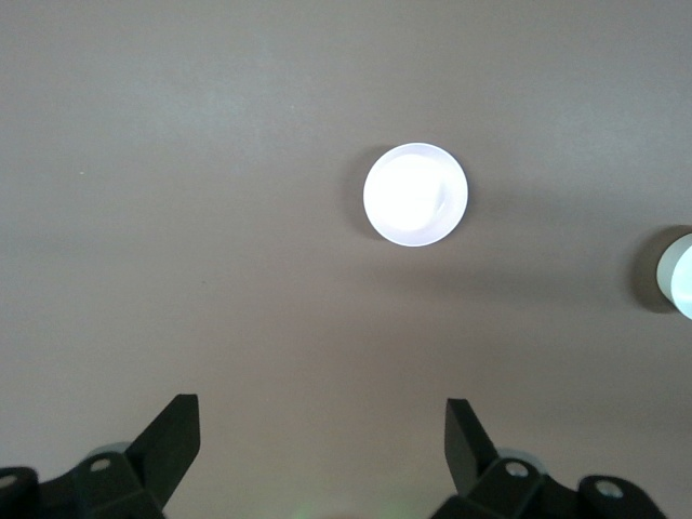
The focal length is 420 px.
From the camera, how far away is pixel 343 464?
623 mm

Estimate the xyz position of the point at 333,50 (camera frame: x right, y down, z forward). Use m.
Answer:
(-0.018, -0.249, 0.485)

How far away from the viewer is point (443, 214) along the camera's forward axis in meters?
0.511

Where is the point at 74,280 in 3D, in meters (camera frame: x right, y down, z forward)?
(-0.377, 0.022, 0.569)

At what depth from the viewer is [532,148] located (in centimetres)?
50.4

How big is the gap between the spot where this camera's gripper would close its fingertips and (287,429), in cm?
49.1

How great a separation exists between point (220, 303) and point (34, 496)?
479 mm

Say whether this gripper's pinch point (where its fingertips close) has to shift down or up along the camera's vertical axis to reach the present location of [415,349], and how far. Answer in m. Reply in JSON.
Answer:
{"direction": "down", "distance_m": 0.055}

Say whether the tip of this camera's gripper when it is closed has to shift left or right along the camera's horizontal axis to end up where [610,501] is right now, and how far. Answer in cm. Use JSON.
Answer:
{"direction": "right", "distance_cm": 6.8}

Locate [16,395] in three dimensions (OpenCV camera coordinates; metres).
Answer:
(-0.494, 0.195, 0.618)

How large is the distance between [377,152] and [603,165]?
27.5 centimetres

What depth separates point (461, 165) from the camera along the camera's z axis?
51.3cm

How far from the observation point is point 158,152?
0.523 metres

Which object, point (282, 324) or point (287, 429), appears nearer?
point (282, 324)

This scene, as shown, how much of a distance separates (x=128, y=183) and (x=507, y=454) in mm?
645

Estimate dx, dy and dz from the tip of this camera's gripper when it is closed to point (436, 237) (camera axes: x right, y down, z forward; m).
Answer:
(0.115, -0.095, 0.343)

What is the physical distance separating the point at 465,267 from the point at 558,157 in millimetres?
173

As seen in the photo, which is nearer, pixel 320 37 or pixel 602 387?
pixel 320 37

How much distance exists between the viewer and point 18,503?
9.5cm

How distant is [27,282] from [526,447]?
73.9 cm

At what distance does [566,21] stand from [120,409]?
0.776m

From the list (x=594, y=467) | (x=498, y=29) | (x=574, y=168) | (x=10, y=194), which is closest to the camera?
(x=498, y=29)

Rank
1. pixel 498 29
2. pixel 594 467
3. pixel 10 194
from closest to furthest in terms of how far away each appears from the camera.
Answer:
pixel 498 29
pixel 10 194
pixel 594 467

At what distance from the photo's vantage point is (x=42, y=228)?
1.814 feet

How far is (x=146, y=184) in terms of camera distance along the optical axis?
1.748 ft

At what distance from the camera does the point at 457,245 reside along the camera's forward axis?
537 millimetres
